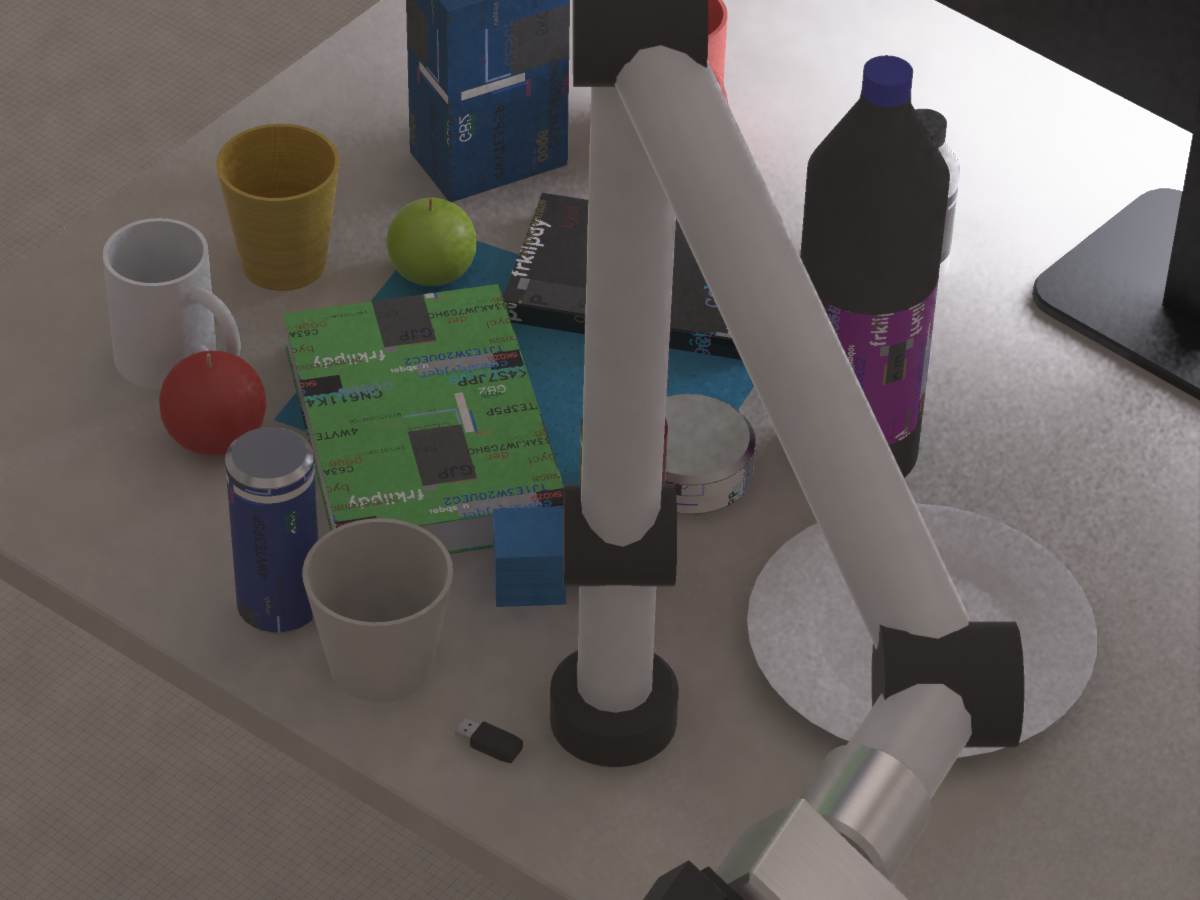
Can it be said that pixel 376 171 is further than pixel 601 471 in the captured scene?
Yes

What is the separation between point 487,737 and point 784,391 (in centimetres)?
51.3

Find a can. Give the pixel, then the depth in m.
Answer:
(707, 453), 2.165 m

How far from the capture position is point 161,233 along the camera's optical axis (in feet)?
7.360

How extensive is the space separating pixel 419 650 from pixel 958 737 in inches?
22.21

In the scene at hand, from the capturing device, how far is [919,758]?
1.507 metres

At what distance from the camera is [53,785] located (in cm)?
294.0

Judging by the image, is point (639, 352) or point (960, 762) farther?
point (960, 762)

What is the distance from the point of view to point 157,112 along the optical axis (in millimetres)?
3632

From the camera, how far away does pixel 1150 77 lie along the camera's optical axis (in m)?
2.251

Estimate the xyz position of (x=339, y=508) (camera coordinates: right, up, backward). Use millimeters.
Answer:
(-165, -37, -2129)

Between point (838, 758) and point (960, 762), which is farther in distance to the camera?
point (960, 762)

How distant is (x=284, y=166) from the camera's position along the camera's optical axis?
2.332 metres

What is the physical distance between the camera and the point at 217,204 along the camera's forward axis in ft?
7.852

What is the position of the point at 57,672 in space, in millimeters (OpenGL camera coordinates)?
(-491, -201, -3037)

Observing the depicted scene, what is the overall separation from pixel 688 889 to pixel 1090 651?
0.697 m

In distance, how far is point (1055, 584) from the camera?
6.936 ft

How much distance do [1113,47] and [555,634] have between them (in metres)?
0.562

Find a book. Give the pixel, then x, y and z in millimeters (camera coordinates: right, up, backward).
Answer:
[422,413], at (-116, 24, -2195)
